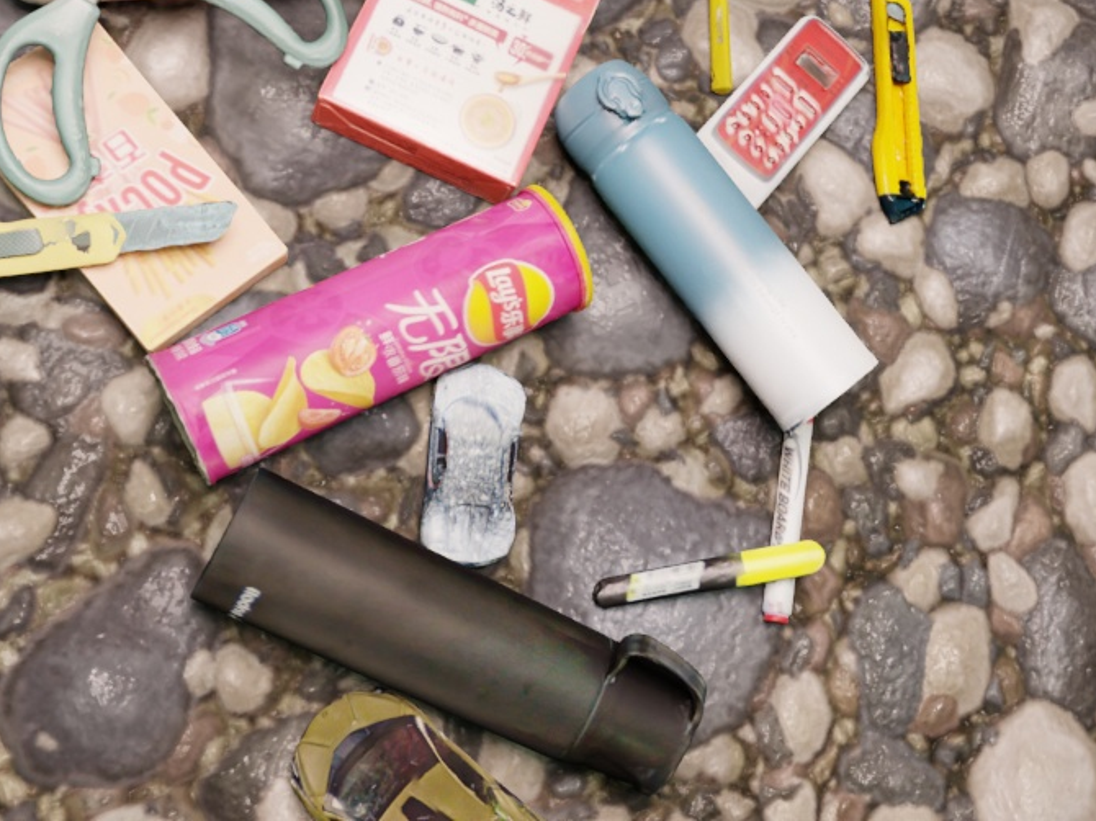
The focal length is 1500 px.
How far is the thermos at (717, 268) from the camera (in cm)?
81.1
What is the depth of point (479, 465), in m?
0.753
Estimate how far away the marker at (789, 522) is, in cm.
82.7
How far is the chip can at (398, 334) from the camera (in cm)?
74.9
